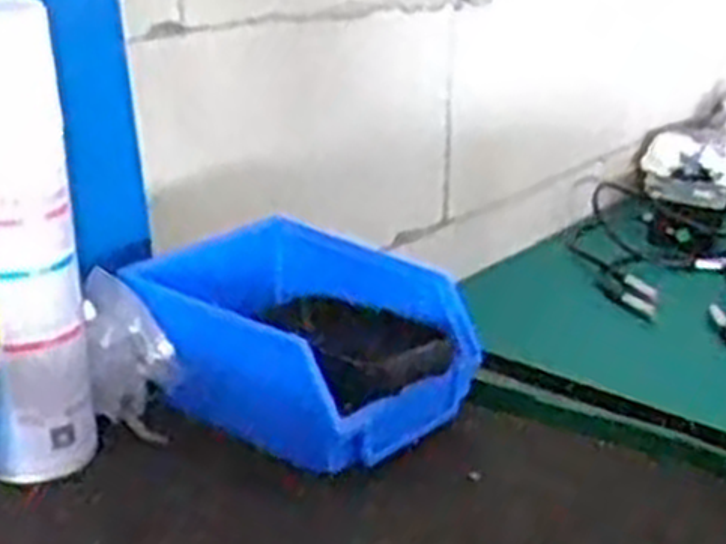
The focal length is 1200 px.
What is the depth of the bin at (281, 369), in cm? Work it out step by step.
Endpoints: (167, 340), (479, 340)
Real size ≈ 15.2 cm
Apparent size = 479 − 167 = 312 px
Distance = focal length × real size ÷ apparent size = 1200 × 15.2 ÷ 312 = 58.5 cm
